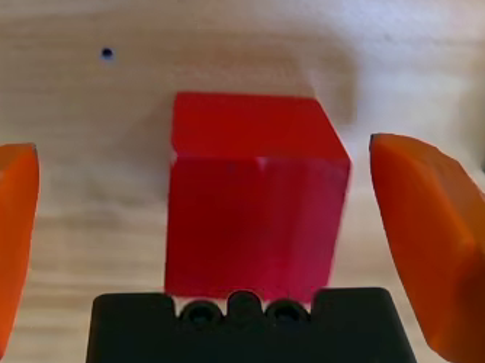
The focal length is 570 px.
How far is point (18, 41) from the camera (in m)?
0.156
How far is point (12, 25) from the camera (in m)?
0.155
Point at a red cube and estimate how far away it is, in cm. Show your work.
Position in the image: (260, 167)
Opposite edges: (169, 193), (343, 201)
Size in pixels = sqrt((343 - 169)^2 + (201 - 193)^2) = 174 px
True size ≈ 3.9 cm
Depth = focal length * true size / size in pixels = 570 * 3.9 / 174 = 12.8 cm
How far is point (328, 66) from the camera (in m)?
0.158
